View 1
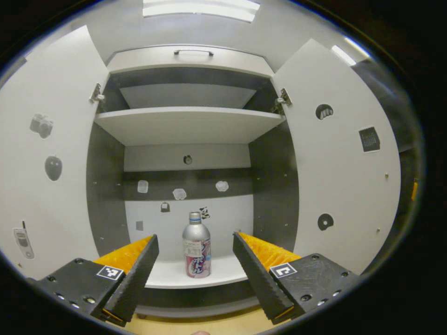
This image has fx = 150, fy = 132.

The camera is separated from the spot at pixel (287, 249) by 13.0 inches.
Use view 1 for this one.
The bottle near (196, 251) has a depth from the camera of 10.1 inches.
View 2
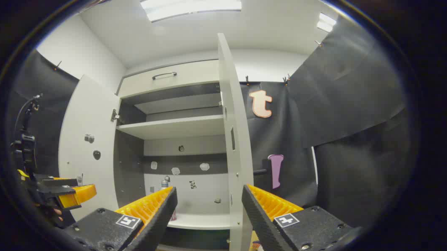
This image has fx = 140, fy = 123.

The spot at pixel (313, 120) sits 30.1 inches from the camera.
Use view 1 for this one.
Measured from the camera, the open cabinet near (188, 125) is 14.4 inches away.
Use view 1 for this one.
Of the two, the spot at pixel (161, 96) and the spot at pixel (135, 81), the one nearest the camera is the spot at pixel (135, 81).
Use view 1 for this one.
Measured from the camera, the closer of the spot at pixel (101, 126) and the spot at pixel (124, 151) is the spot at pixel (101, 126).
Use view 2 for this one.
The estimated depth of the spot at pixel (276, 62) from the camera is 72.2 inches.
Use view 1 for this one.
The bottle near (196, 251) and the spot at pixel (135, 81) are 20.5 inches apart.
